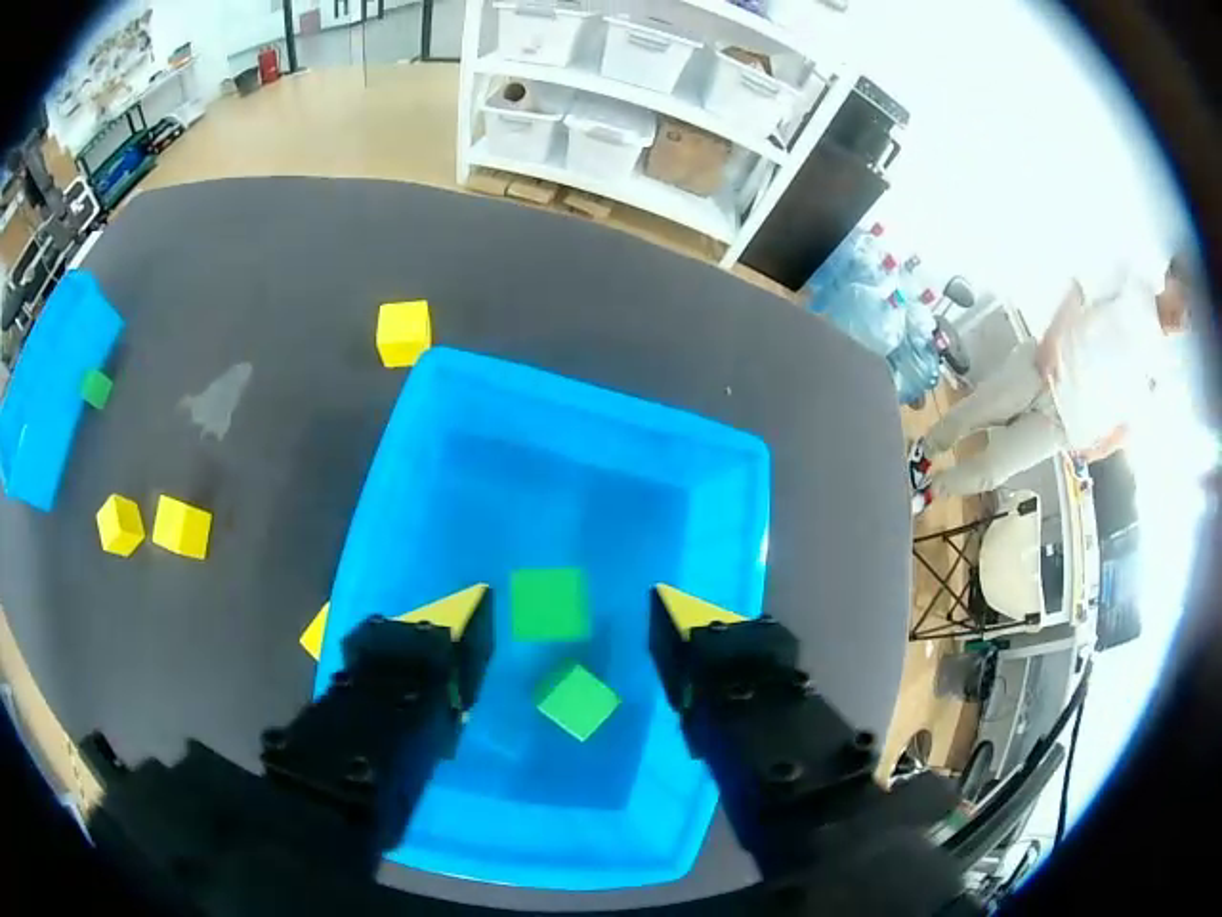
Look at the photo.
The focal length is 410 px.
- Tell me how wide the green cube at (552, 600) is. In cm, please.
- 3.4cm
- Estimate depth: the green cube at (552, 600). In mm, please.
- 172mm
